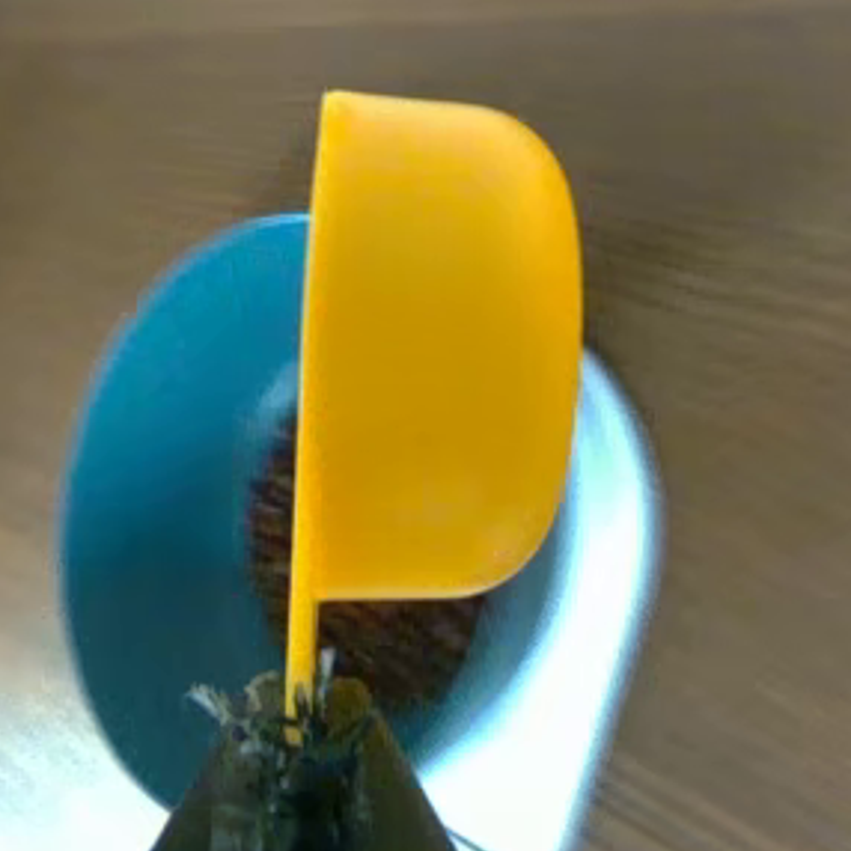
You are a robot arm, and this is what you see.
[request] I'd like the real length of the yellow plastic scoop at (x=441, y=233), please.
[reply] around 5.8 cm
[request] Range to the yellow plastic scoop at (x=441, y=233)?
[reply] around 10.4 cm
